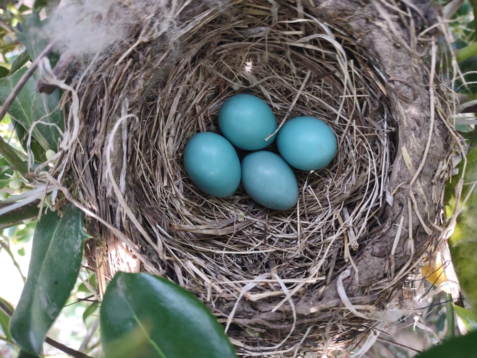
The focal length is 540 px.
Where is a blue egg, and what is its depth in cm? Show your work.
Position in the image: (212, 164)
Opposite edges: (194, 135), (231, 194)
Size in pixels = √((231 - 194)² + (194 - 135)²) = 70 px
True size ≈ 2.8 cm
Distance = focal length · true size / size in pixels = 540 · 2.8 / 70 = 21.6 cm
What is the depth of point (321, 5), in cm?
18.2
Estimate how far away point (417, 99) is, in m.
0.182
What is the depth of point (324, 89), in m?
0.221
